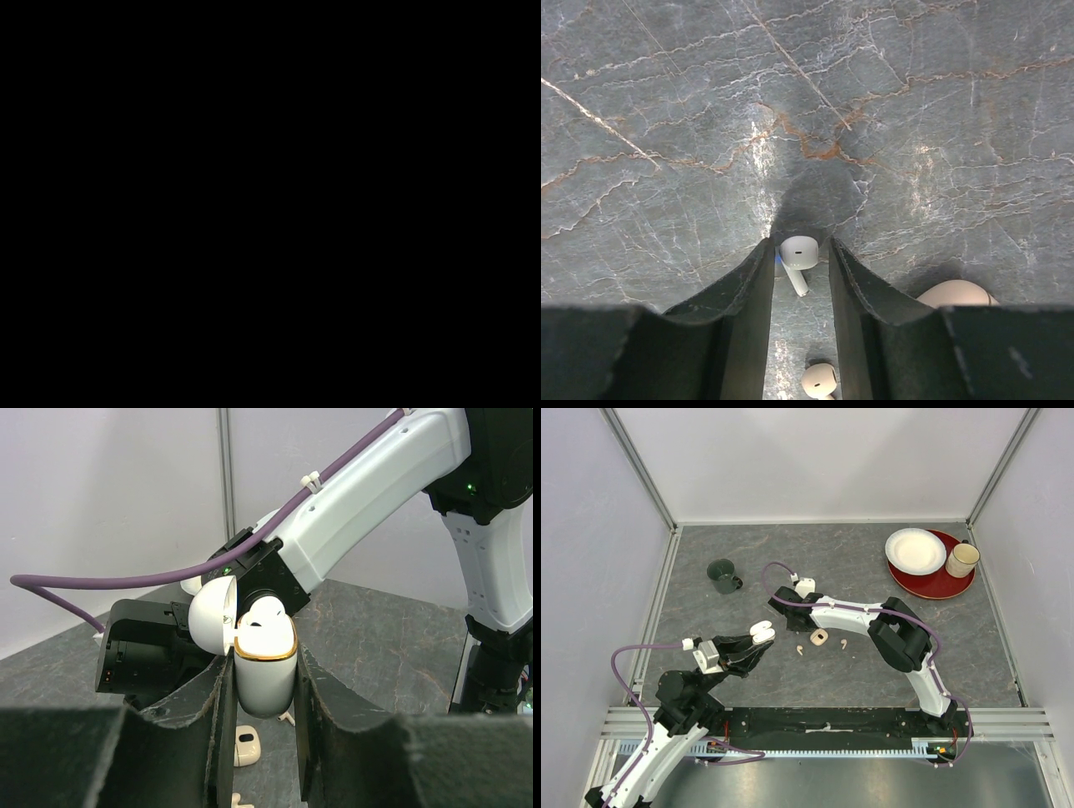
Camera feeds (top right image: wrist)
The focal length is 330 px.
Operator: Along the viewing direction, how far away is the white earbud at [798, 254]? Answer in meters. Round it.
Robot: 0.15 m.
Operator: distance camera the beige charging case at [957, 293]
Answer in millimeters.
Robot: 136 mm.
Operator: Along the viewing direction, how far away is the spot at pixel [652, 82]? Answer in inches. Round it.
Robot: 6 in.
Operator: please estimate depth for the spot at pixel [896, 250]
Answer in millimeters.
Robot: 149 mm.
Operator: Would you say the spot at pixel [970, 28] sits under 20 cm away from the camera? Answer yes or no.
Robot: Yes.
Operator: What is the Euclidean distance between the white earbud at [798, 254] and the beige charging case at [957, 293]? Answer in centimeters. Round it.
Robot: 7 cm.
